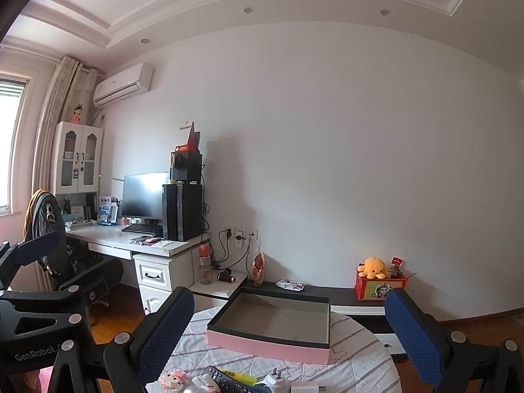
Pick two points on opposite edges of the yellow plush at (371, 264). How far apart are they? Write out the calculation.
Actual size ~ 14.5 cm
Edges: (371, 256), (371, 279)
Apparent size = 279 - 256 = 23 px
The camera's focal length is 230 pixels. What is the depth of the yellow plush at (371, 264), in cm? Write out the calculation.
Distance = focal length * actual size / apparent size = 230 * 14.5 / 23 = 145.0 cm
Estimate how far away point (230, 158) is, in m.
1.597
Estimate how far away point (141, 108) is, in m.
1.651
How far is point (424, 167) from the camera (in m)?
1.437
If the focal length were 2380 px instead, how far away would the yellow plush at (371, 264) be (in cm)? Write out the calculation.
Distance = focal length * actual size / apparent size = 2380 * 14.5 / 23 = 1500.4 cm
